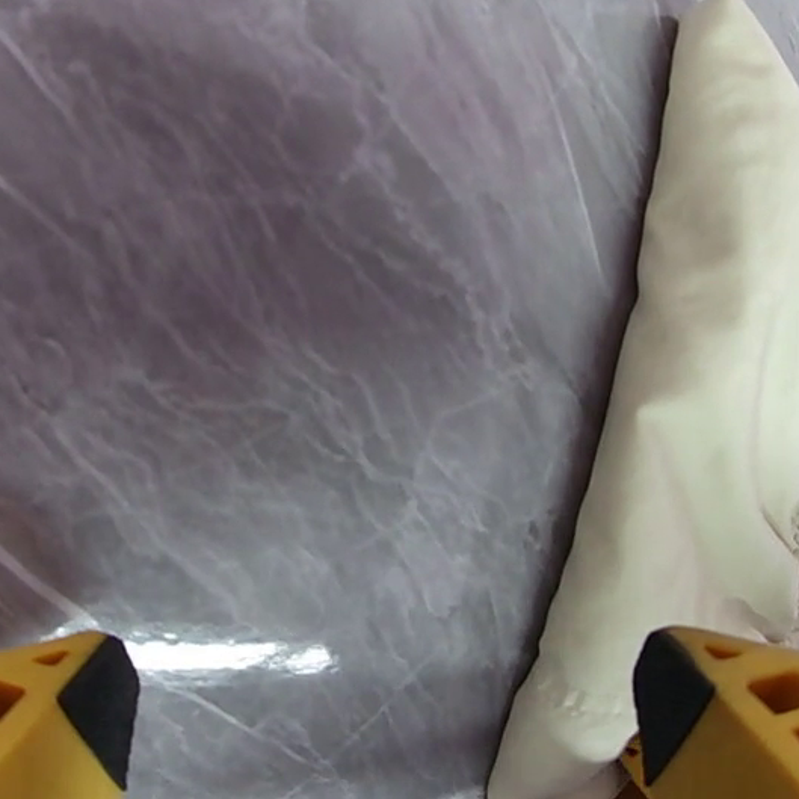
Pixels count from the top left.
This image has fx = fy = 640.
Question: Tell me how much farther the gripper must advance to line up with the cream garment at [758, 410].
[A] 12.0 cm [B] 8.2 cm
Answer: B

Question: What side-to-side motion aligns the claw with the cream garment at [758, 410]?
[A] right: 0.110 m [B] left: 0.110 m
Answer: A

